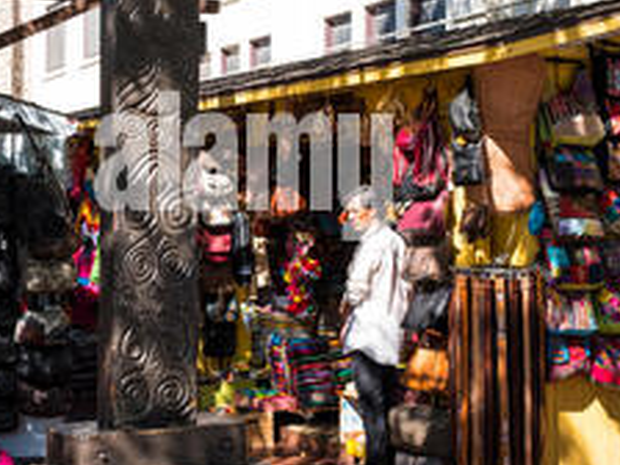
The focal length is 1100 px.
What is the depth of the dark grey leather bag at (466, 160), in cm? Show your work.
Endpoints: (467, 141), (467, 187)
Physical size ~ 32.5 cm
Size in pixels = 187 - 141 = 46 px
Depth = focal length * physical size / size in pixels = 1100 * 32.5 / 46 = 777.2 cm
